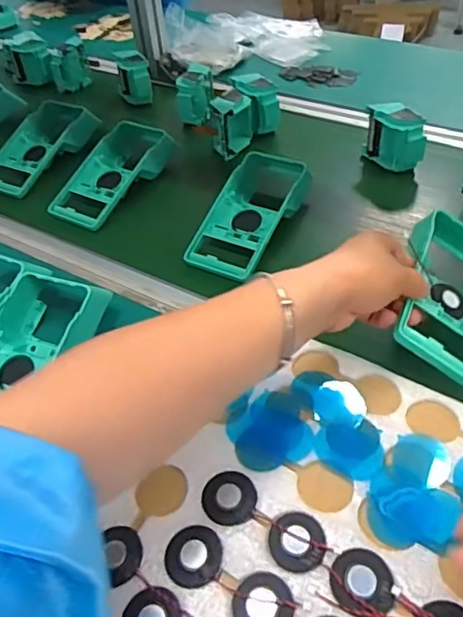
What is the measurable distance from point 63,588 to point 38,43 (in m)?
1.023

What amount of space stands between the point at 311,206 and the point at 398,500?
0.414 metres

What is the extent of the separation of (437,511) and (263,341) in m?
0.147

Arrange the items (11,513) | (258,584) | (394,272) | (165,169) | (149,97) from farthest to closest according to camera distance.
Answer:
(149,97) → (165,169) → (394,272) → (258,584) → (11,513)

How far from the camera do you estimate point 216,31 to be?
1012mm

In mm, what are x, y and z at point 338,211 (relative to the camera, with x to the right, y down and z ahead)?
(131, -121, 689)

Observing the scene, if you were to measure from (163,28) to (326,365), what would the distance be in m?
0.789

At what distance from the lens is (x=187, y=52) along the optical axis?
3.244 ft

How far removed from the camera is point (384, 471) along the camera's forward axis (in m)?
0.374

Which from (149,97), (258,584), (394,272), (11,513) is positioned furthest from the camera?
(149,97)

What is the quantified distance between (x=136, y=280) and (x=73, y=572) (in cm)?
46.9

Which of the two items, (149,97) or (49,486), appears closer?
(49,486)

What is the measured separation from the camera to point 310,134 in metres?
0.857

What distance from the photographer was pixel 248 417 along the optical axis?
0.411 m

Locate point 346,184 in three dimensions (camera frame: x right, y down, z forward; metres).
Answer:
(0.150, -0.163, 0.729)

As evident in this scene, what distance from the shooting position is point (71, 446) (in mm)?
277

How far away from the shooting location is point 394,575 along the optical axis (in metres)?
0.333

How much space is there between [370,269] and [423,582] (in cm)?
18.4

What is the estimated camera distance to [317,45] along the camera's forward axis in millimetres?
1062

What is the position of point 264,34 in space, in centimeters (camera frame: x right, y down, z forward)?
(6.5, -53.5, 106.0)

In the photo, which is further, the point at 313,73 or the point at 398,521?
the point at 313,73

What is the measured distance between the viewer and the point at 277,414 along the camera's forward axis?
0.411 m
